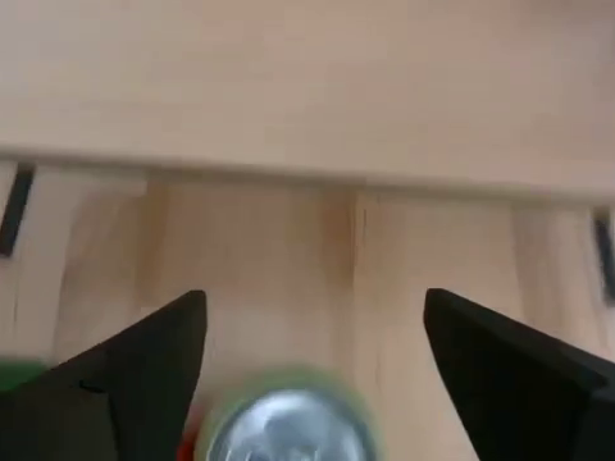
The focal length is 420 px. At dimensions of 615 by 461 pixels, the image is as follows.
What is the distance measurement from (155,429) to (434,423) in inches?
8.51

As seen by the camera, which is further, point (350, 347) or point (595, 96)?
point (350, 347)

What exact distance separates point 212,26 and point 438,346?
129 mm

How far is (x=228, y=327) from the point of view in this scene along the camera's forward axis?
0.252 metres

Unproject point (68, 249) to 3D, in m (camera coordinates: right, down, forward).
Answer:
(-0.154, 0.012, 0.256)

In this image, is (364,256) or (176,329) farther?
(364,256)

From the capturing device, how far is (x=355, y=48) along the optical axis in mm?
150

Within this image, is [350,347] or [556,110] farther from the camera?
[350,347]

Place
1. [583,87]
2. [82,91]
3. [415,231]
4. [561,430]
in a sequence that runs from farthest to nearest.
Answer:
[415,231]
[583,87]
[82,91]
[561,430]

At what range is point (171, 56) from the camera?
0.464 ft

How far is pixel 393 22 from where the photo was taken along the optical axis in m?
0.156

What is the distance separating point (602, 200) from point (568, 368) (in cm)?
10.3

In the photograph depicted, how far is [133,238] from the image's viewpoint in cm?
26.3

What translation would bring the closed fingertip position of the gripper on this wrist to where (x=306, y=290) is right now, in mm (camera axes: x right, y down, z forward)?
(-5, 19, 153)

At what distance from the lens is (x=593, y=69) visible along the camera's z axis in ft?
0.515

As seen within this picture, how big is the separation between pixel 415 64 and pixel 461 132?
1.19 inches

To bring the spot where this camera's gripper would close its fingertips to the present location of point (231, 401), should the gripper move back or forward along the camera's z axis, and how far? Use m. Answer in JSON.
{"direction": "forward", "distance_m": 0.025}

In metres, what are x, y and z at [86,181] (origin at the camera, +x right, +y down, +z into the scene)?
(-0.150, -0.033, 0.272)

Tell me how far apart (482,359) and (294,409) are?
2.86 inches

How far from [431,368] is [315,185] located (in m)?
0.170

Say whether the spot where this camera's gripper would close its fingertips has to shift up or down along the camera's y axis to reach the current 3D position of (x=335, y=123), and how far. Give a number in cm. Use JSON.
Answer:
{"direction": "up", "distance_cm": 5.5}

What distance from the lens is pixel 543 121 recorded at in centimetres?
14.8

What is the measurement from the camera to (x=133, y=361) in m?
0.066

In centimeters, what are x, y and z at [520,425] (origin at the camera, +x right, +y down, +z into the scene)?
(3.6, 3.3, 7.2)

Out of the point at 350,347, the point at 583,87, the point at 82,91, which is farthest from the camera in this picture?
the point at 350,347

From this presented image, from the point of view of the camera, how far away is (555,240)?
0.291 meters

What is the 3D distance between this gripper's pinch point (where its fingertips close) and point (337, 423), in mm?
50
